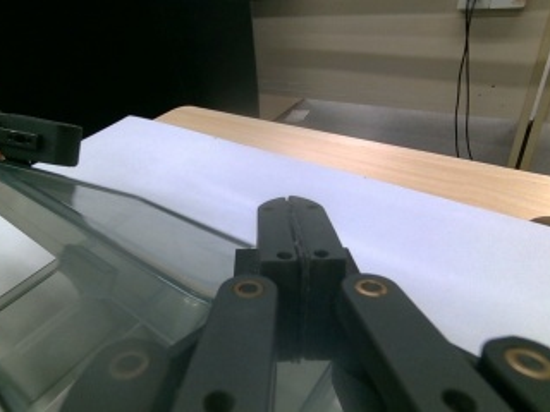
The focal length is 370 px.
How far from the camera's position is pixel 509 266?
25.0 centimetres

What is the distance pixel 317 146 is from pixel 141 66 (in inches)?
28.40

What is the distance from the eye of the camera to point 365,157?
423 millimetres

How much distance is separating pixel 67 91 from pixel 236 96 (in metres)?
0.574

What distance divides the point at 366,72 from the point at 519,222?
4.185ft

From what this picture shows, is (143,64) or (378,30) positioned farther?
(378,30)

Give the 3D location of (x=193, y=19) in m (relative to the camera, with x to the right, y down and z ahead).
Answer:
(-0.236, -0.539, 1.062)

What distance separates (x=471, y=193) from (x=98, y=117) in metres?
0.868

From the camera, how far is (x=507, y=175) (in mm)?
365

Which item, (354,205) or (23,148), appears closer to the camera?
(23,148)

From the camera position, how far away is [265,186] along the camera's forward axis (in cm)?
35.9

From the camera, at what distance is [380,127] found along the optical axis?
1782 mm

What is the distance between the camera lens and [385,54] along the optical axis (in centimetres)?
135.9

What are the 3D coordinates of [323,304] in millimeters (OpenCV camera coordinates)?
(10, 21, 80)

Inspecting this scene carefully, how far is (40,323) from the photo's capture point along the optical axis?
212 mm

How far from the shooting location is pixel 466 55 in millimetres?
1232

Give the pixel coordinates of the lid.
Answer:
(105, 232)

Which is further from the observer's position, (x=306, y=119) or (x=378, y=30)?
(x=306, y=119)
